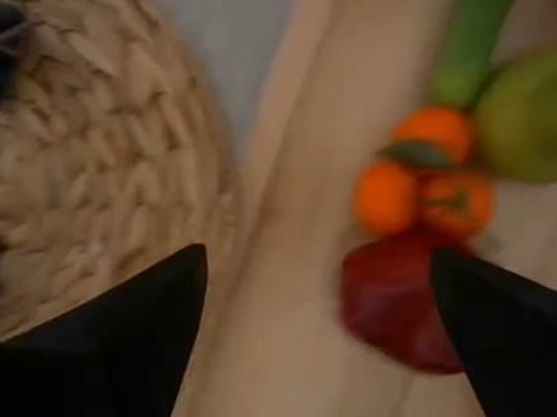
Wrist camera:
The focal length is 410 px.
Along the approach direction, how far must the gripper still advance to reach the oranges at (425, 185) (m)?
approx. 0.125 m
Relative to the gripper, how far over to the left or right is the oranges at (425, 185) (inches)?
2.7 in right
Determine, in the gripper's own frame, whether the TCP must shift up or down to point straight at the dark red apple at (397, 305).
down
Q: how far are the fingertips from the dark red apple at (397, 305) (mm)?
approx. 111 mm
